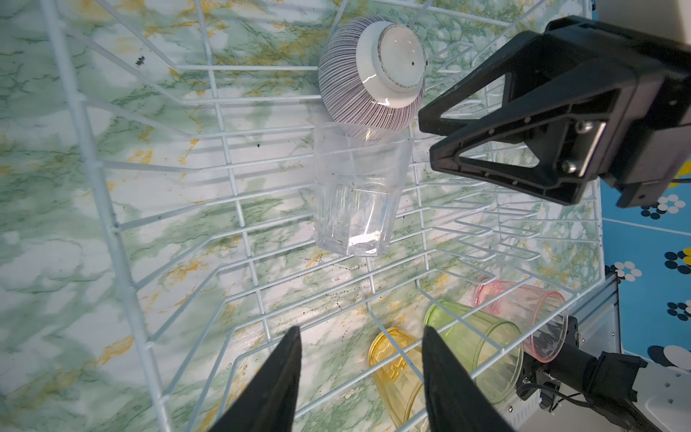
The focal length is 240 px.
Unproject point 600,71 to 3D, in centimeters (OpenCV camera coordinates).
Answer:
(10.1, -5.0, 10.2)

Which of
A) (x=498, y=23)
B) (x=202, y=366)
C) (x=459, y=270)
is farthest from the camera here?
(x=459, y=270)

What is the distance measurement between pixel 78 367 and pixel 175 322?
0.061 meters

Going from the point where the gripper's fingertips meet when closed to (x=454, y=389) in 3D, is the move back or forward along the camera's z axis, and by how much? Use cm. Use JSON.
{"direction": "back", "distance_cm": 2.9}

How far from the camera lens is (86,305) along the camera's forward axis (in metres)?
0.184

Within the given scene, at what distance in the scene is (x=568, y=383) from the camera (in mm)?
420

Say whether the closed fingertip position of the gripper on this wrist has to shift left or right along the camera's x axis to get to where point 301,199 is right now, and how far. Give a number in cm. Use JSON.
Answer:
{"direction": "left", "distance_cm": 6.1}

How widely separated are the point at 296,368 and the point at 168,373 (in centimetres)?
20.2

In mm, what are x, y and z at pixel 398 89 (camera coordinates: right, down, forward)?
(32, -86, 204)

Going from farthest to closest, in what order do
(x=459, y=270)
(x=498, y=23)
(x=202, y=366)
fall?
(x=459, y=270), (x=498, y=23), (x=202, y=366)

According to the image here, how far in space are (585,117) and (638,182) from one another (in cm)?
4.0

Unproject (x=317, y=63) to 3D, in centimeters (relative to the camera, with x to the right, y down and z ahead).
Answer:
(-4.6, -13.5, 25.6)

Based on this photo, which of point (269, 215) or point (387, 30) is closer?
point (387, 30)

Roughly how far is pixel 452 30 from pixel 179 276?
423 mm

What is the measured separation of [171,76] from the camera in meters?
0.201

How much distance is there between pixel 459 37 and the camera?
34.7 cm

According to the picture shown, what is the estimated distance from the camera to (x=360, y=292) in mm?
287

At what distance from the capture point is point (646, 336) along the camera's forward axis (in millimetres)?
579

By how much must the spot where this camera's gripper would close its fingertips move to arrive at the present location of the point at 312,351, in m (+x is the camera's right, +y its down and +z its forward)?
(-0.052, 0.103, 0.168)

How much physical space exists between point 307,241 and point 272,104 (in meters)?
0.130

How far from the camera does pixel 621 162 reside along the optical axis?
107 mm

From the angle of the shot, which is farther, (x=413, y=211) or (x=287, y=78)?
(x=413, y=211)

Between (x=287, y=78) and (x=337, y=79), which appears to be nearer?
(x=337, y=79)

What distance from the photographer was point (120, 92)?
0.188 metres

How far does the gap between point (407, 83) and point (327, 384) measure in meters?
0.303

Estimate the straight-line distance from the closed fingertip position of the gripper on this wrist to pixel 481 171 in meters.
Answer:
0.103

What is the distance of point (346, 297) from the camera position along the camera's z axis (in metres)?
0.279
